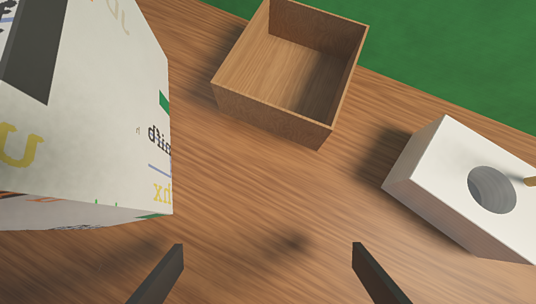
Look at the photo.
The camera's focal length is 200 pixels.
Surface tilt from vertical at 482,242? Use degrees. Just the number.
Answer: 0
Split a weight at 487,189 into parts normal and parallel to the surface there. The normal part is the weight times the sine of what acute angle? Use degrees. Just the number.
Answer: 0
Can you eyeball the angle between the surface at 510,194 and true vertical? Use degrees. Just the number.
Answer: 0
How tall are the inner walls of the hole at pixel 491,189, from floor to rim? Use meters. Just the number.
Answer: 0.02
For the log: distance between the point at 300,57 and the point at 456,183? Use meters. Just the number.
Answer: 0.16
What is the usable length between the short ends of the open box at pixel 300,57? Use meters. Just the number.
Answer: 0.10
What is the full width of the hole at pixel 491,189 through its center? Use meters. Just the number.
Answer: 0.03
